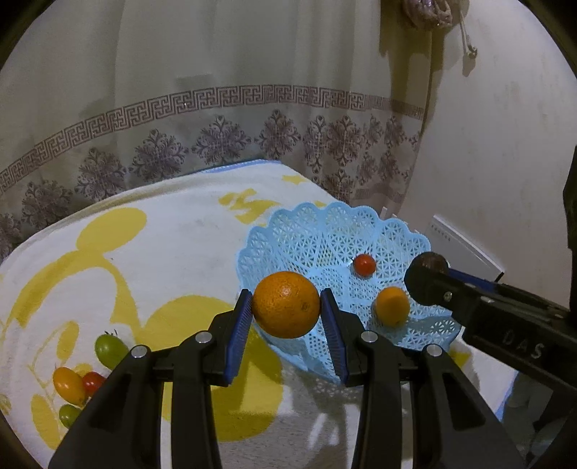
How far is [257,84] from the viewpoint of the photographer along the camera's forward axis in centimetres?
42.8

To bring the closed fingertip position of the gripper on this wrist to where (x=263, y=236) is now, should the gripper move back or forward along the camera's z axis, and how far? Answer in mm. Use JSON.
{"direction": "forward", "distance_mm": 88}

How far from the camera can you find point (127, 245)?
0.266m

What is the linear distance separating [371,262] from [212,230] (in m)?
0.210

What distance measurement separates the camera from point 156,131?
0.377 meters

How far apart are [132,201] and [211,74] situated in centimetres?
31.6

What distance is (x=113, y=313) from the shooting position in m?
0.187

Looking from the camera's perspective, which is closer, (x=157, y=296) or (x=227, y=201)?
(x=157, y=296)

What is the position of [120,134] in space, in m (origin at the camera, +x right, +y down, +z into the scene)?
(-0.348, -0.217, 0.331)

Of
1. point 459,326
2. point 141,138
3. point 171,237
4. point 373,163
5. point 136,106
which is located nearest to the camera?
point 459,326

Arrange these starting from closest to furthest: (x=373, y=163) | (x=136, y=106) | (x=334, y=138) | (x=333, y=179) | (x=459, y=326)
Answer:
(x=459, y=326) < (x=136, y=106) < (x=334, y=138) < (x=333, y=179) < (x=373, y=163)

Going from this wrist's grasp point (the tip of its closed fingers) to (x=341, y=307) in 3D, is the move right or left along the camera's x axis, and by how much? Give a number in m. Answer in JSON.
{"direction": "right", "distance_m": 0.056}

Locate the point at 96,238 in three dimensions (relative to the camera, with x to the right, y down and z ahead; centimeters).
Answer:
(-31.6, 0.1, 27.0)

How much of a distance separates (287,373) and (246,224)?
0.202 meters

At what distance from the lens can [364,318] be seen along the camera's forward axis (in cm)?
20.0

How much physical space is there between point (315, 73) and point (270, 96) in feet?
0.418

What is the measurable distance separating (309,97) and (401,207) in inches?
29.01

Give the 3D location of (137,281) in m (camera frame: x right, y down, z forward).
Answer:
(-0.182, 0.054, 0.225)

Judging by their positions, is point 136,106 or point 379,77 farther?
point 379,77

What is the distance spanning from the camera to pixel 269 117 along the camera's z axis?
50.4 centimetres

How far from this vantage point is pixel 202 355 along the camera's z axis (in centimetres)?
6.8

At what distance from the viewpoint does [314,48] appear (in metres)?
0.373

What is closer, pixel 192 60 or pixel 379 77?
pixel 192 60

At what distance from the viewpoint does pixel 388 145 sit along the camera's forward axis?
0.825m

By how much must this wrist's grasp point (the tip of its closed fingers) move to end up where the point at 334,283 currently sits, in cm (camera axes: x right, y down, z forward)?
(5.3, 1.5, 10.5)

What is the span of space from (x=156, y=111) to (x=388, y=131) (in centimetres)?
83.3

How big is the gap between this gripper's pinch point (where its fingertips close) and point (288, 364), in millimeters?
84
